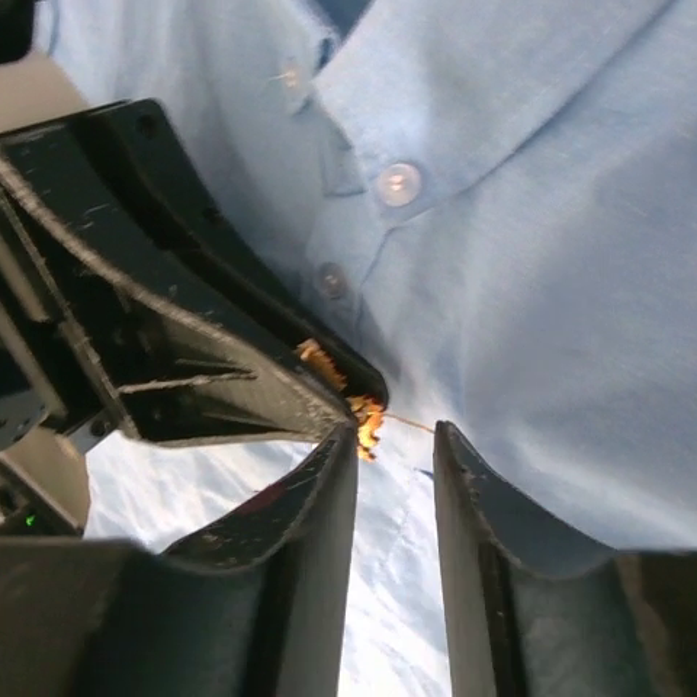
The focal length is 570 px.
**Question:** If the wrist camera were aimed at the button @ 401,180, which way should it pan to aim at the clothing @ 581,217, left or right?
**Answer:** right

**Question:** To hide the clothing, which half of the photo should you cover, the left or right?
**Answer:** right

